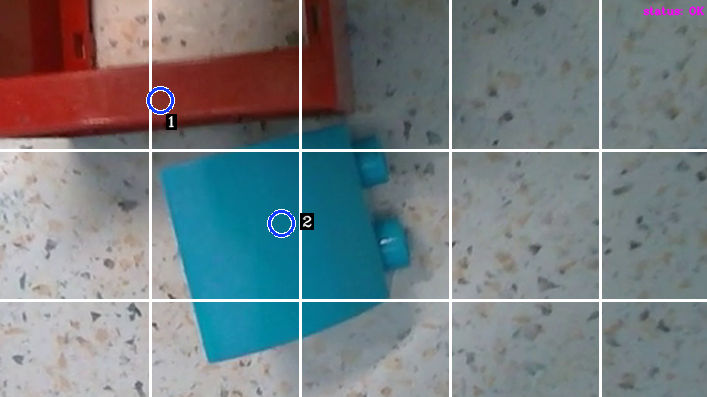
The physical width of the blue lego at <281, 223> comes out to 1.3 inches.
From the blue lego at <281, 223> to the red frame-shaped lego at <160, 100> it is 1.1 inches.
